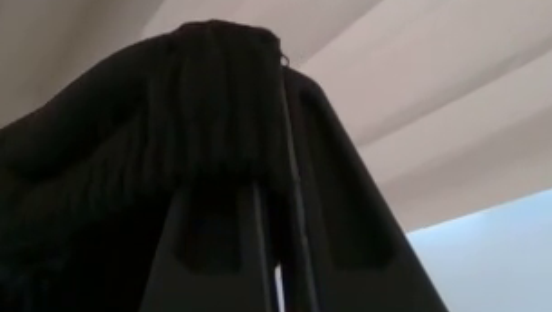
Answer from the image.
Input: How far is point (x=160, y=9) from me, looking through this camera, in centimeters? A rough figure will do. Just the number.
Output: 66
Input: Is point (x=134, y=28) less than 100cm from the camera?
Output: Yes
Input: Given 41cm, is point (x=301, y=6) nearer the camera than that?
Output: No
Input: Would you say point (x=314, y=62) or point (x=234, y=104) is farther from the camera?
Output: point (x=314, y=62)
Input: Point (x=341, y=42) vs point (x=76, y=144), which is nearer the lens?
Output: point (x=76, y=144)
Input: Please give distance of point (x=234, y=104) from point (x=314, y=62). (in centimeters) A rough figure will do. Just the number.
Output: 63
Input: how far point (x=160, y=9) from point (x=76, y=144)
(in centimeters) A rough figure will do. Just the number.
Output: 57
